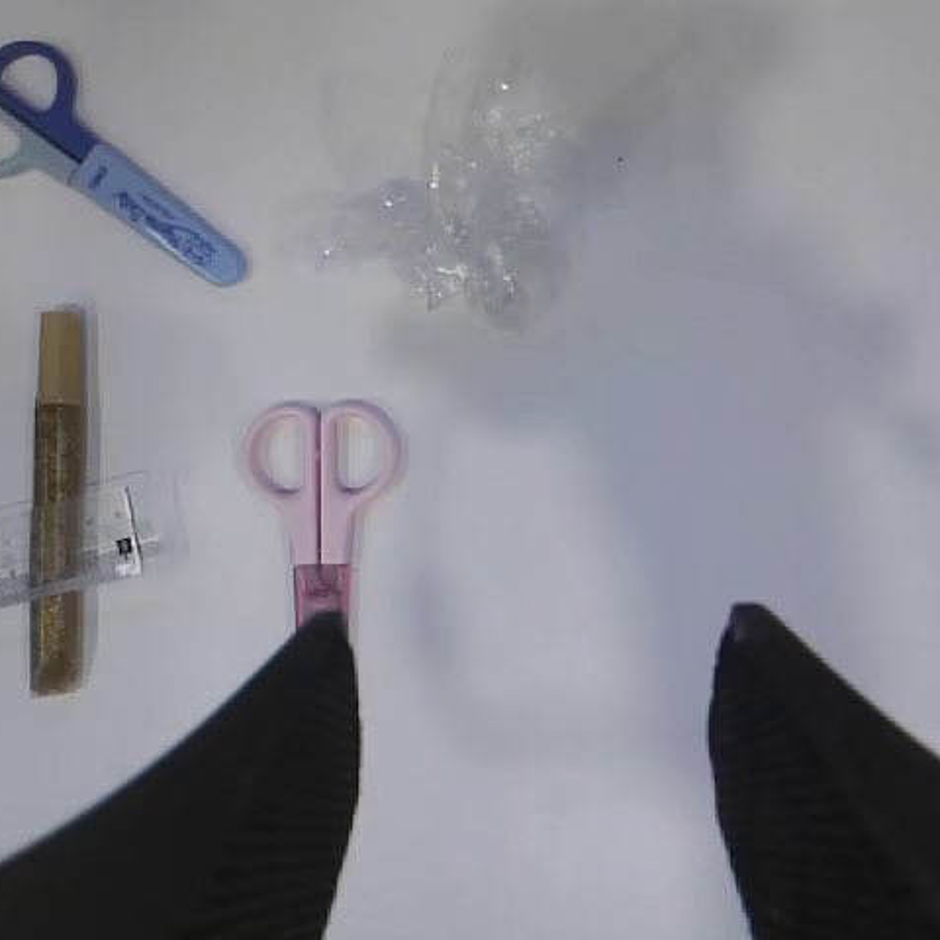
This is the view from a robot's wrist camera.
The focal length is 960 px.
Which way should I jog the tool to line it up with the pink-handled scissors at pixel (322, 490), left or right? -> left
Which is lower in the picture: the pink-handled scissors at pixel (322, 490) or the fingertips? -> the fingertips
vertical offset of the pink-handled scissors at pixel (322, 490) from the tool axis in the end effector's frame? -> down: 8.0 cm
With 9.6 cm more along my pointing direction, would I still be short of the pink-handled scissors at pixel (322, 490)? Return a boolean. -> true
